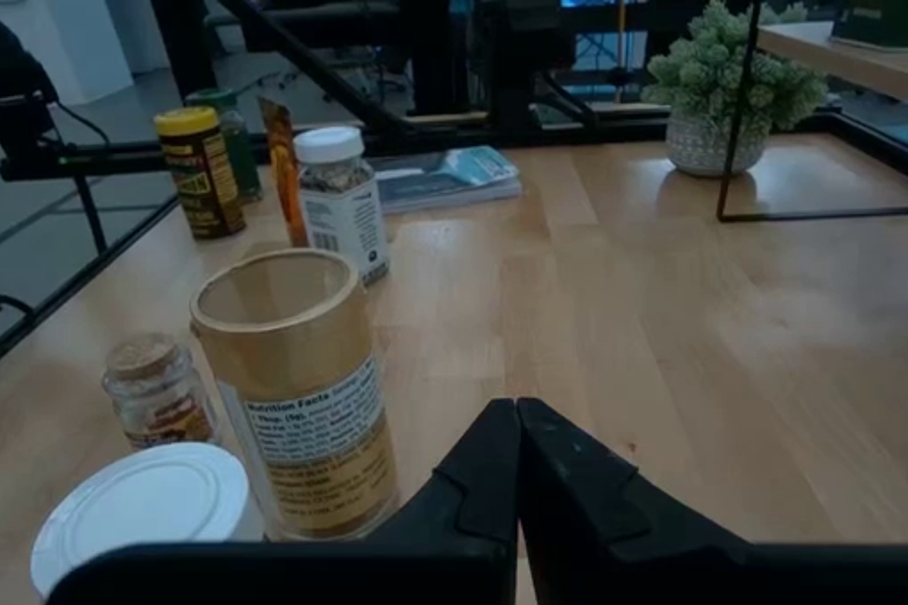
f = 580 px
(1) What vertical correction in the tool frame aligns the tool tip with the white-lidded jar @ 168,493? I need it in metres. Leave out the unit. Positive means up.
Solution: -0.025
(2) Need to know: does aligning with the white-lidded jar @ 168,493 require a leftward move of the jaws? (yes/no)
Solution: yes
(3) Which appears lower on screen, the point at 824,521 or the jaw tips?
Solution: the point at 824,521
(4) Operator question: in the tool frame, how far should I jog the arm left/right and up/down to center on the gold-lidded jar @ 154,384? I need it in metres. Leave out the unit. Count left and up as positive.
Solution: (0.152, -0.064)
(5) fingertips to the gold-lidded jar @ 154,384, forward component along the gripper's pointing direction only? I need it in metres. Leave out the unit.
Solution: 0.142
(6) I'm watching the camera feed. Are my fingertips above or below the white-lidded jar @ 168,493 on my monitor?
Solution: above
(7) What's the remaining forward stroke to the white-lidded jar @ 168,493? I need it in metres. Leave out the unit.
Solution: 0.011
